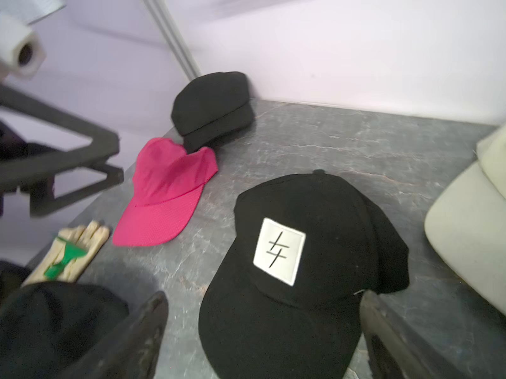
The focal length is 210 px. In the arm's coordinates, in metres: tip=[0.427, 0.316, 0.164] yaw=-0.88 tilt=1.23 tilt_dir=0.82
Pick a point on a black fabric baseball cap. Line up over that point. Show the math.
Black fabric baseball cap: pixel (317, 248)
Going straight down, the gripper lands at: (311, 348)
Gap right in the picture ≈ 0.023 m
Gap up in the picture ≈ 0.062 m
Picture right, in the arm's axes = (cos(yaw), sin(yaw)) = (cos(-0.88), sin(-0.88)) = (0.637, -0.771)
Picture up, in the arm's axes = (-sin(yaw), cos(yaw)) = (0.771, 0.637)
Move = gap right · picture right + gap up · picture up = 0.023 · (0.637, -0.771) + 0.062 · (0.771, 0.637) = (0.062, 0.022) m
Target = tip + move = (0.427, 0.316) + (0.062, 0.022) = (0.489, 0.338) m
Distance to move = √(0.062² + 0.022²) = 0.066 m
Lined up already (within 0.02 m)? 0.066 ≥ 0.02, so no
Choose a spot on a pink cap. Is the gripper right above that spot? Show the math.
Pink cap: pixel (172, 175)
Going straight down, the gripper lands at: (311, 348)
Gap right in the picture ≈ -0.204 m
Gap up in the picture ≈ 0.236 m
Picture right, in the arm's axes = (cos(yaw), sin(yaw)) = (cos(-0.88), sin(-0.88)) = (0.637, -0.771)
Picture up, in the arm's axes = (-sin(yaw), cos(yaw)) = (0.771, 0.637)
Move = gap right · picture right + gap up · picture up = -0.204 · (0.637, -0.771) + 0.236 · (0.771, 0.637) = (0.052, 0.308) m
Target = tip + move = (0.427, 0.316) + (0.052, 0.308) = (0.479, 0.624) m
Distance to move = √(0.052² + 0.308²) = 0.312 m
Lined up (within 0.02 m)? 0.312 ≥ 0.02, so no
